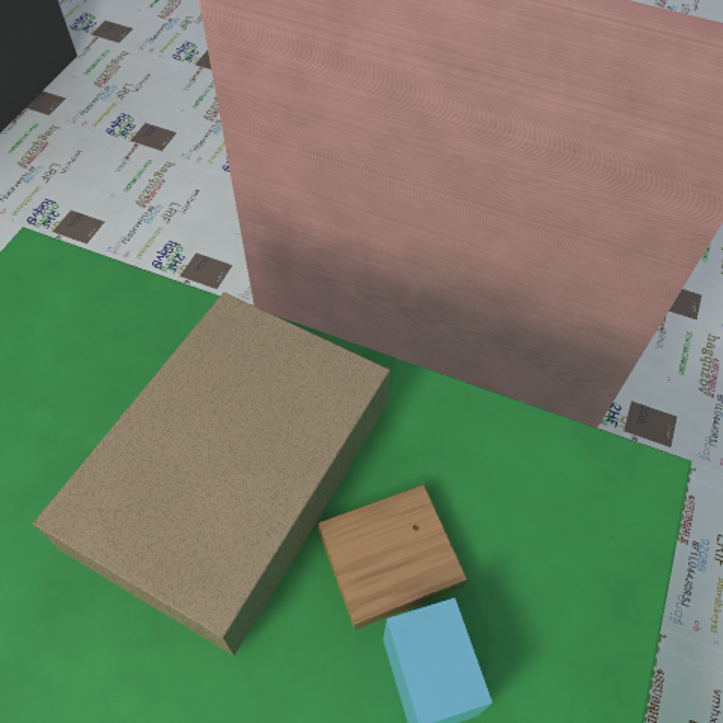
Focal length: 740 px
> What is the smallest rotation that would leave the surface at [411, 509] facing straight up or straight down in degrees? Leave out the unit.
0
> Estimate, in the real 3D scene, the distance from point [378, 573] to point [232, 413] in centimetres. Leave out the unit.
14.7
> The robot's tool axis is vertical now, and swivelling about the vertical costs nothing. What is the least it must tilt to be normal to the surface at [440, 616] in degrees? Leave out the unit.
0
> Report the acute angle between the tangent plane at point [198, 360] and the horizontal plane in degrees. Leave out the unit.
0
